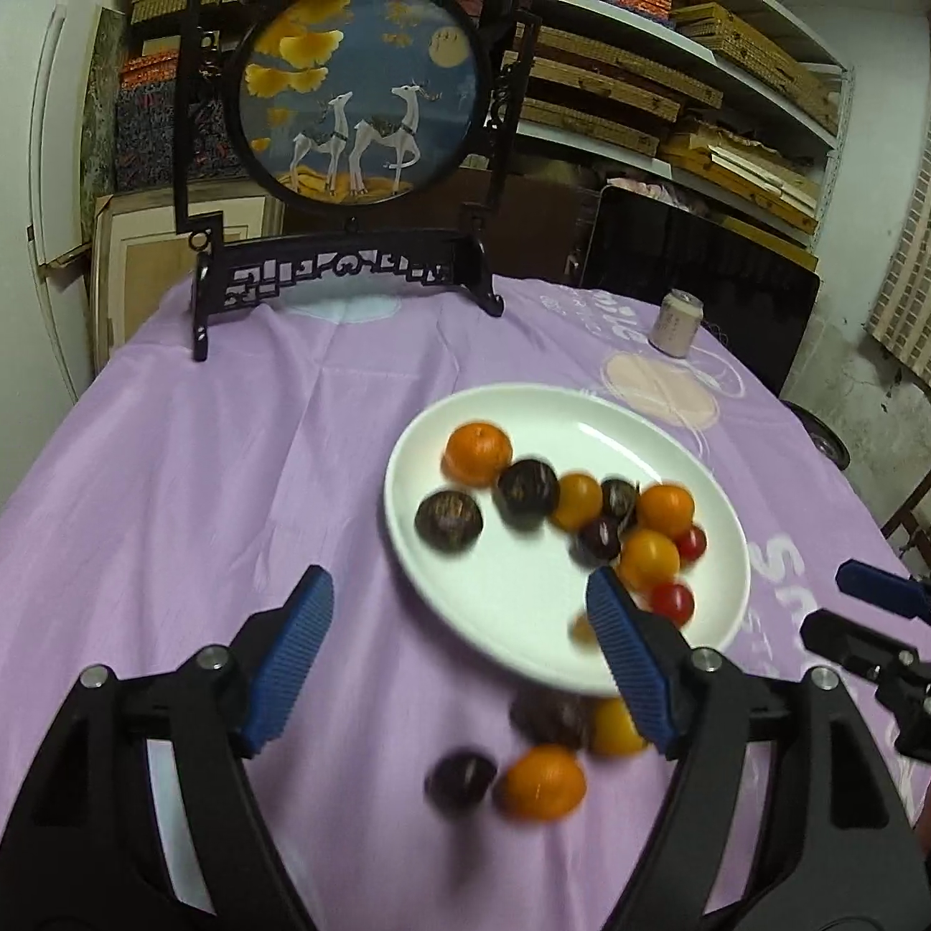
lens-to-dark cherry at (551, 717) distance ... 17.0 cm
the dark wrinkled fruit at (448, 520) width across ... 3.6 cm
